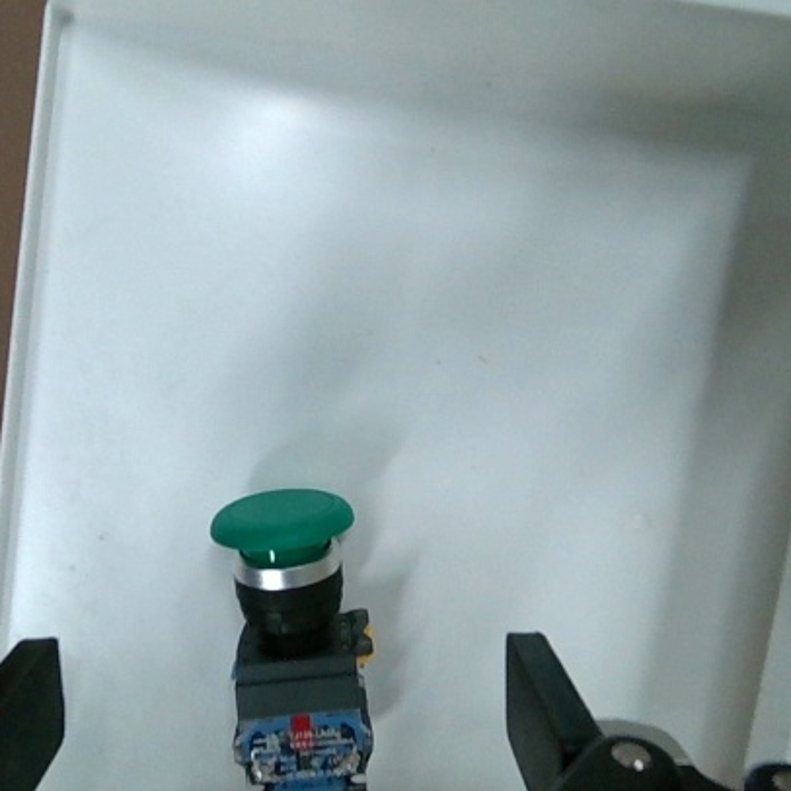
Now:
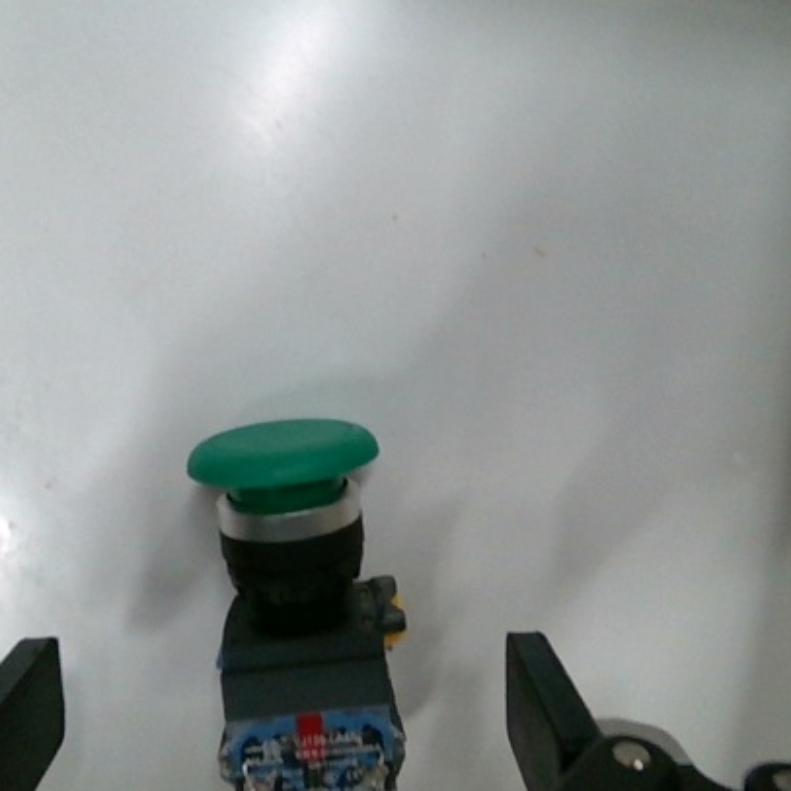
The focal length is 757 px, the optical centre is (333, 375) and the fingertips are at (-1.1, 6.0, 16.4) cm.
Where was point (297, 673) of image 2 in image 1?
[292, 685]
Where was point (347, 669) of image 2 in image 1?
[329, 682]
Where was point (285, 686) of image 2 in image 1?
[283, 695]
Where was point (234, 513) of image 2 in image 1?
[245, 566]
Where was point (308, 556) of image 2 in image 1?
[300, 598]
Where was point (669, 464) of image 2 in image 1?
[585, 522]
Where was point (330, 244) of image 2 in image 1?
[319, 353]
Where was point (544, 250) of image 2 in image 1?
[486, 357]
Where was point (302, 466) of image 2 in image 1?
[297, 535]
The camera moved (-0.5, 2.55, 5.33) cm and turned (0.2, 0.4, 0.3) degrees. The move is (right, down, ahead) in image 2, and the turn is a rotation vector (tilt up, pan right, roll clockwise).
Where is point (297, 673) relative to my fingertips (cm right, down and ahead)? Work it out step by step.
Same point in image 1: (292, 685)
Lens distortion: small, but there's too little parallax to triangulate reliably
Depth ≈ 15.2 cm
Right of the camera = (x − centre x) × depth ÷ focal length = (297 − 333) × 15.2 ÷ 757 = -0.7 cm
Down from the camera = (y − centre y) × depth ÷ focal length = (673 − 375) × 15.2 ÷ 757 = 6.0 cm
From the fingertips = (right, down, depth) − fingertips = (-0.7, 6.0, 15.2) − (-1.1, 6.0, 16.4) = (0.4, 0.0, -1.2) cm
Between the fingers? yes
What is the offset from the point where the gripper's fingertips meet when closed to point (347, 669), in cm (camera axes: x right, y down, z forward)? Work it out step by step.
Same point in image 1: (329, 682)
Lens distortion: small
Without the rotation = (329, 682) rotated by (-0.2, -0.4, -0.3) degrees = (325, 685)
Parallax in x = 325 − 347 = -22 px
Pixels from centre = 325 − 333 = -8 px
Depth = (focal length × move right − pixels from centre × move ahead) ÷ parallax = (757 × (-0.5) − (-8) × 5.33) ÷ (-22) = (-378.5 − (-42.64)) ÷ (-22) = -335.86 ÷ (-22) = 15.3 cm
Right of the camera = (x − centre x) × depth ÷ focal length = (347 − 333) × 15.3 ÷ 757 = 0.3 cm
Down from the camera = (y − centre y) × depth ÷ focal length = (669 − 375) × 15.3 ÷ 757 = 5.9 cm
From the fingertips = (right, down, depth) − fingertips = (0.3, 5.9, 15.3) − (-1.1, 6.0, 16.4) = (1.4, -0.1, -1.1) cm
Between the fingers? yes
